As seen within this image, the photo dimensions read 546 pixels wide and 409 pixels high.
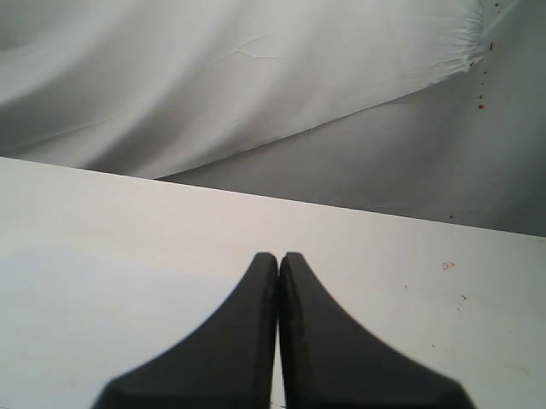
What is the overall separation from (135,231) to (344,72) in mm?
538

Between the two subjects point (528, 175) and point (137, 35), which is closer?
point (528, 175)

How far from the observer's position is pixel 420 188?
94.8 cm

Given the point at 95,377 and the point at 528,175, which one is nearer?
the point at 95,377

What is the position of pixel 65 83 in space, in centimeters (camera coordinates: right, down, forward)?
(-54.5, -27.5, 111.8)

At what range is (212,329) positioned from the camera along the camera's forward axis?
0.247 ft

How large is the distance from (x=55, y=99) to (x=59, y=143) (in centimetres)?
13.3

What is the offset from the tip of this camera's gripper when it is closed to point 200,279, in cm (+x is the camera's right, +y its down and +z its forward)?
(-9.0, 7.9, 40.2)

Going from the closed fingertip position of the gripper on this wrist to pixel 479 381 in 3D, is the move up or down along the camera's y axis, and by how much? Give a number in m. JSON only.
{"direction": "down", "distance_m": 0.142}

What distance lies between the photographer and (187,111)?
1052 millimetres

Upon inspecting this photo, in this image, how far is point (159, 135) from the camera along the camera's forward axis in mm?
1110

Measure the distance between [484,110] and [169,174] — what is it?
0.774m

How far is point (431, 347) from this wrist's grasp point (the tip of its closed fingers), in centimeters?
36.4

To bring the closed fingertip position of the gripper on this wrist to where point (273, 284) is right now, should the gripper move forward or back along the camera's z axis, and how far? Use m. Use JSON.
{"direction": "back", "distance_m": 0.024}

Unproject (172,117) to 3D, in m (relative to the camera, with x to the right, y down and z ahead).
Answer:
(-0.253, -0.181, 1.072)

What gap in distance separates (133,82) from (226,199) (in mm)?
497

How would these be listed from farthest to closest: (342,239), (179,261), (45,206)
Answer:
1. (45,206)
2. (342,239)
3. (179,261)

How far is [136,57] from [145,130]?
18.5 cm

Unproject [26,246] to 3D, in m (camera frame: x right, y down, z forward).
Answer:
(-0.340, 0.081, 0.587)

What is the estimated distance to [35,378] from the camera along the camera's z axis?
373 millimetres

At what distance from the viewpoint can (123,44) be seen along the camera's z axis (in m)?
1.024

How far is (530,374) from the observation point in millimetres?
393

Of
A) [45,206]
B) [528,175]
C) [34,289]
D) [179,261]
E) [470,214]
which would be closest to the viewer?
[34,289]

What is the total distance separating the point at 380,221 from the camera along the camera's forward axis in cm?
69.1

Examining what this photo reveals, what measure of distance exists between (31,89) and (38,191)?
1.706ft

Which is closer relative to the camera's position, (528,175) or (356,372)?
(356,372)

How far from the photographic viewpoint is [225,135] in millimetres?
1036
